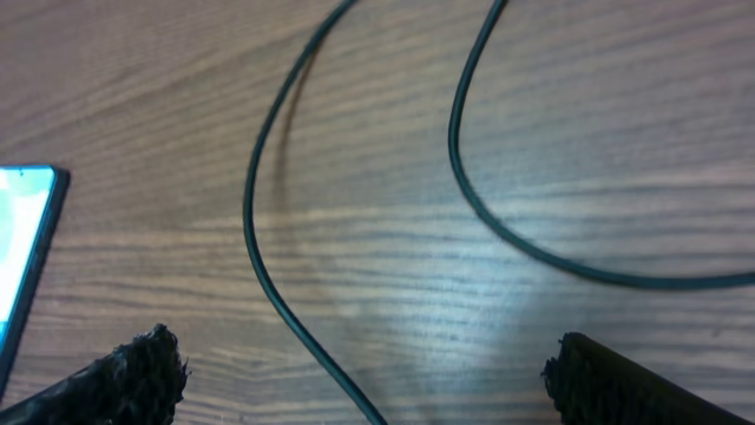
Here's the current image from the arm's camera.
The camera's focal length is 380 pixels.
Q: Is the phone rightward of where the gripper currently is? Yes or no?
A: no
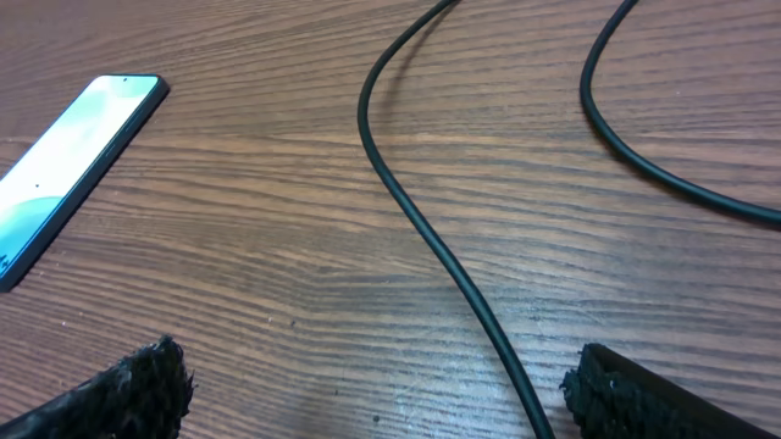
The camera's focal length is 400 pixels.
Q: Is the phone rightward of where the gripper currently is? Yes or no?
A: no
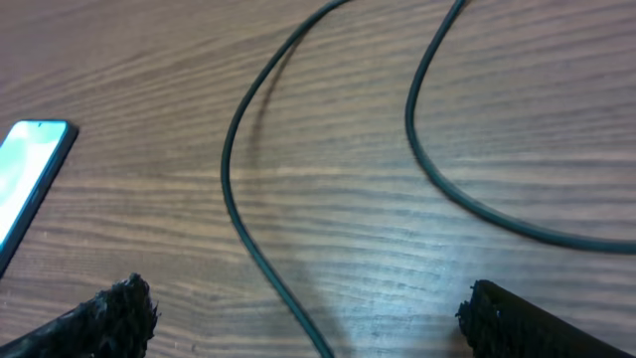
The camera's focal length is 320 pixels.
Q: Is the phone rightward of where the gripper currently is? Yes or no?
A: no
